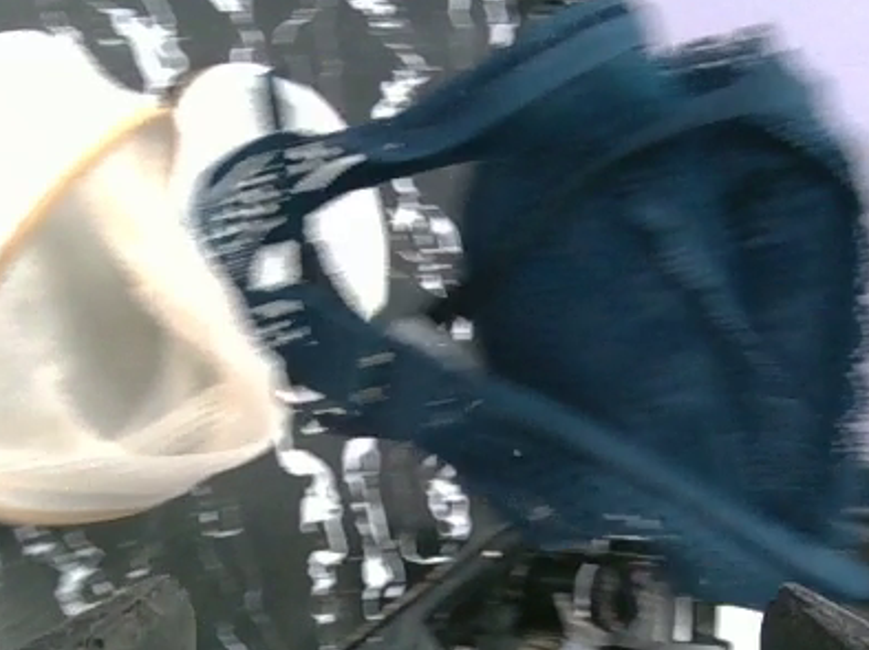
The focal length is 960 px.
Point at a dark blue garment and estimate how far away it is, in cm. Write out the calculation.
Location: (664, 300)
Edge pixels: (470, 72), (698, 595)
Size in the image = sqrt((698 - 470)**2 + (595 - 72)**2) = 571 px
Physical size ~ 12.1 cm
Distance from the camera = focal length * physical size / size in the image = 960 * 12.1 / 571 = 20.3 cm
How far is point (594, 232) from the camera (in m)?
0.18
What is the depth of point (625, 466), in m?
0.20
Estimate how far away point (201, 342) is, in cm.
39.4
